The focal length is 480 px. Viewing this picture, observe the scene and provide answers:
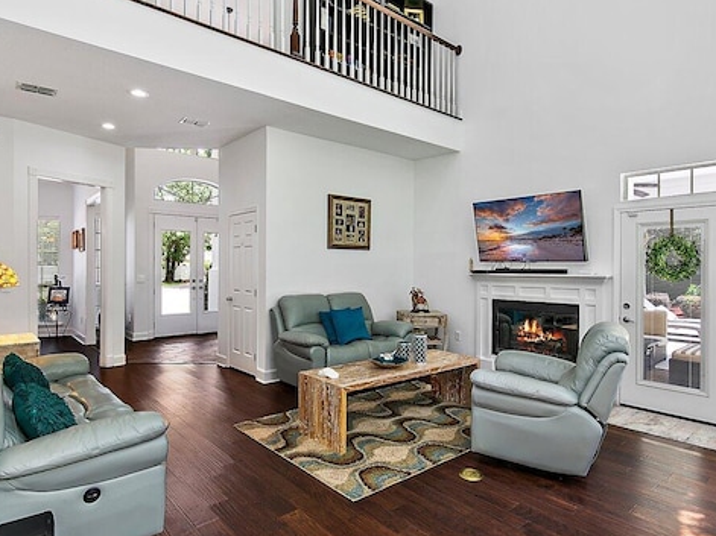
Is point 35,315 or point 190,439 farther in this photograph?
point 35,315

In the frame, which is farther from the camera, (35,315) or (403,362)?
(35,315)

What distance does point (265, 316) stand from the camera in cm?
551

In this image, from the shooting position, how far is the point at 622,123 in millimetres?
4831

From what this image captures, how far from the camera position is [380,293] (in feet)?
21.7

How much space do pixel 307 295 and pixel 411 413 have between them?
6.41ft

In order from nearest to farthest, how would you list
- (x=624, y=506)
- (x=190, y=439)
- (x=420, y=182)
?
(x=624, y=506) < (x=190, y=439) < (x=420, y=182)

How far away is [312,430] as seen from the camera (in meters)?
3.80

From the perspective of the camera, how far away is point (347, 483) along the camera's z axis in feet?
10.1

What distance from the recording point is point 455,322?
6.40 m

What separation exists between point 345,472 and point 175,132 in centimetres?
441

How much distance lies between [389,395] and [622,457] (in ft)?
7.29

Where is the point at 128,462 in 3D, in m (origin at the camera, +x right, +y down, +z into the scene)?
(-1.06, 0.90, 2.25)

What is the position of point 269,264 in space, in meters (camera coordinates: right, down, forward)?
(-1.00, -0.03, 5.51)

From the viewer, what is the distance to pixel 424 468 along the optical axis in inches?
130

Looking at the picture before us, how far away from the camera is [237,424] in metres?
4.16

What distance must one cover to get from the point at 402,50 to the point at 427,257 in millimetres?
2710

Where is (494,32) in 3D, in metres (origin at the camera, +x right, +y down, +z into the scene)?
(1.72, -2.96, 6.01)

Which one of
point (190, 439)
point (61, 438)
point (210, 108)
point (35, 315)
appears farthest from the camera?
point (35, 315)

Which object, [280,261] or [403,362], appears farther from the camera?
[280,261]

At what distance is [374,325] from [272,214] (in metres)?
1.78

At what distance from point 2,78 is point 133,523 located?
380 cm

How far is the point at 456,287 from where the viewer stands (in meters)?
6.39
